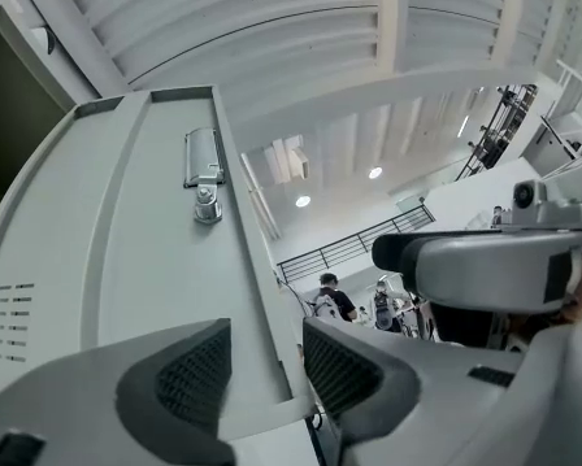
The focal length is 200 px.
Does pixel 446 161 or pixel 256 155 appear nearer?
pixel 256 155

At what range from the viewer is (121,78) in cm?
70.6

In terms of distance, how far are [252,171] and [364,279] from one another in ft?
13.682

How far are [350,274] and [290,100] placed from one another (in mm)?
5089

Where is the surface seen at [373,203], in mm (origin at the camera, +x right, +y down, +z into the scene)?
(2830, -1001, 6494)

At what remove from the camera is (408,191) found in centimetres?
598.0

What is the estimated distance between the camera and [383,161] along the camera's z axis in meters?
5.722

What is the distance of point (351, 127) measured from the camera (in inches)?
172.31

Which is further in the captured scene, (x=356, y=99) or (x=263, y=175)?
(x=263, y=175)

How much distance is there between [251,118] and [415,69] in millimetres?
1389

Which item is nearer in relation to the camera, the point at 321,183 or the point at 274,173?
the point at 274,173

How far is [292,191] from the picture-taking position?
5548 mm

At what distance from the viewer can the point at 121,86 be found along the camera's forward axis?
2.320 ft

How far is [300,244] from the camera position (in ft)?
20.753

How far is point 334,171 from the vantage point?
5428mm

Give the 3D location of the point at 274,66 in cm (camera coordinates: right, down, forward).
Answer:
(-8.4, -111.9, 107.0)

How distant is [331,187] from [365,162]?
1.250 m
